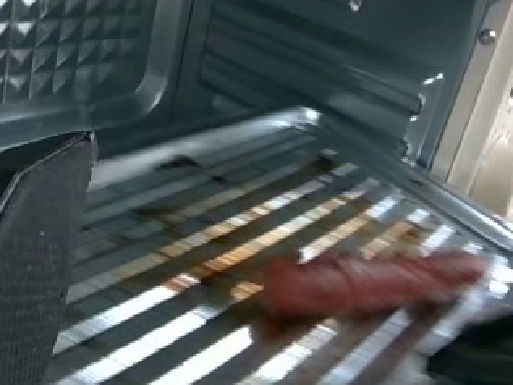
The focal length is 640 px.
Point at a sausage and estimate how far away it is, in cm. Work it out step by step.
Location: (345, 285)
Edge pixels: (372, 259), (373, 311)
Size in the image = sqrt((373 - 372)^2 + (311 - 259)^2) = 52 px
Real size ≈ 1.8 cm
Depth = focal length * real size / size in the image = 640 * 1.8 / 52 = 22.2 cm
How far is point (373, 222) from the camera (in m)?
0.293
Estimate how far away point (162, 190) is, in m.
0.275
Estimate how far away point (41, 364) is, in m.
0.078
